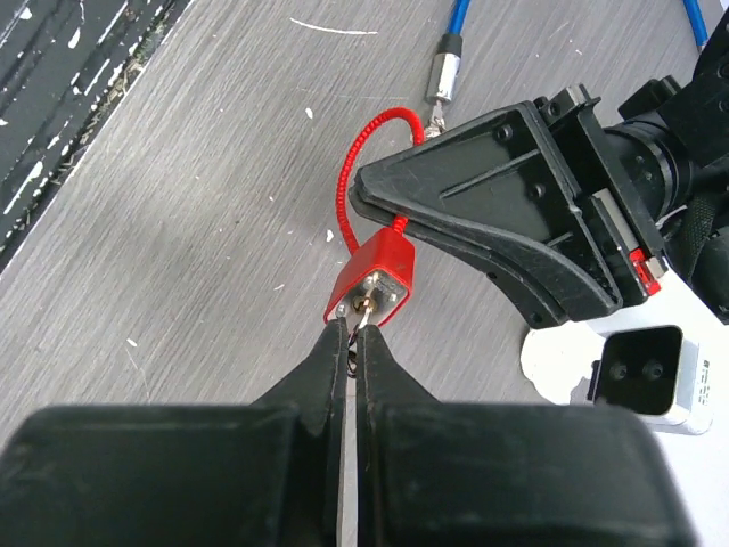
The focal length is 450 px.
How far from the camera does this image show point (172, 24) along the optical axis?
0.320 m

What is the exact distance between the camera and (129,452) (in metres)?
0.032

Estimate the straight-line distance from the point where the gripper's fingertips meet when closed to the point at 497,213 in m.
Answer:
0.089

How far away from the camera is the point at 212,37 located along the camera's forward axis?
1.093ft

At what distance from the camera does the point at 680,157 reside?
214 mm

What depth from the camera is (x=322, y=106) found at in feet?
1.253

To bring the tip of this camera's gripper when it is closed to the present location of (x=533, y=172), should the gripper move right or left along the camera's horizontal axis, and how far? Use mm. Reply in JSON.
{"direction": "right", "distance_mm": 79}

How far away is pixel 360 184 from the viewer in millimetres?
183

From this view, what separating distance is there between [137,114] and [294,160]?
0.122 m

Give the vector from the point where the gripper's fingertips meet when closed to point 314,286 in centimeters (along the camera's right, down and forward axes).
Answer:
(-3.8, -1.1, 26.1)

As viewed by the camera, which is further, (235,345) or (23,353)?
(235,345)

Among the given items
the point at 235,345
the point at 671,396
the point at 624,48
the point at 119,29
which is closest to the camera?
the point at 671,396

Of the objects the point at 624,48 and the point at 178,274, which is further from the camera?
the point at 624,48

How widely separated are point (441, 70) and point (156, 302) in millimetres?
320

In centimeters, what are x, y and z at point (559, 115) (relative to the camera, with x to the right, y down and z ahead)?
(8.5, -6.9, 18.8)

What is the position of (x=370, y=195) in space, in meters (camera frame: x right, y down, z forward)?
(0.005, -0.034, 0.181)

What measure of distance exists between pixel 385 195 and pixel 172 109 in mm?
229

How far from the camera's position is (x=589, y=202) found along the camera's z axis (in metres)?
0.185

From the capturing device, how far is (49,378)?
32.6 centimetres

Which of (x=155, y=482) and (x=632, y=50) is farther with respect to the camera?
(x=632, y=50)

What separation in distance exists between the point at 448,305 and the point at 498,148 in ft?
0.994

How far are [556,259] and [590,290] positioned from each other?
0.019 meters

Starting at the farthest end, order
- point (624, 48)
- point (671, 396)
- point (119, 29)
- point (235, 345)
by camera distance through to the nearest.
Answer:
point (624, 48) > point (235, 345) > point (119, 29) > point (671, 396)

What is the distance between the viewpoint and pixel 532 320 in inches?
8.90

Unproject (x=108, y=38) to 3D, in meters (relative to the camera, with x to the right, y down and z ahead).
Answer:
(-0.172, -0.165, 0.304)

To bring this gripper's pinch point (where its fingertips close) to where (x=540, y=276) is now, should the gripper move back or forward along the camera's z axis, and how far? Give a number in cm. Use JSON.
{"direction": "forward", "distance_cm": 4.8}

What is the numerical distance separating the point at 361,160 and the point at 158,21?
18.8cm
